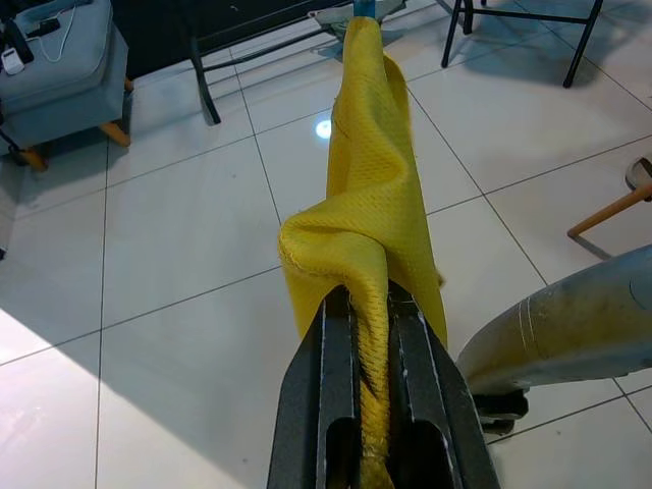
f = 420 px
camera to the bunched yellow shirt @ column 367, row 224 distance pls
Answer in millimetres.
Looking through the camera, the bunched yellow shirt @ column 367, row 224 is about 103 mm away.

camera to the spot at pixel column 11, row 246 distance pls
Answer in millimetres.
Looking through the camera, the spot at pixel column 11, row 246 is about 1288 mm away.

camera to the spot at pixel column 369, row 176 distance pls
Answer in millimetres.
Looking through the camera, the spot at pixel column 369, row 176 is about 115 mm away.

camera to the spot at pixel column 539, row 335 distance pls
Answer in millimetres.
Looking through the camera, the spot at pixel column 539, row 335 is about 376 mm away.

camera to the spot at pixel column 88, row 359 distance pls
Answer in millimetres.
Looking through the camera, the spot at pixel column 88, row 359 is about 1041 mm away.

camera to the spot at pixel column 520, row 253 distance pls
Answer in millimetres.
Looking through the camera, the spot at pixel column 520, row 253 is about 1012 mm away.

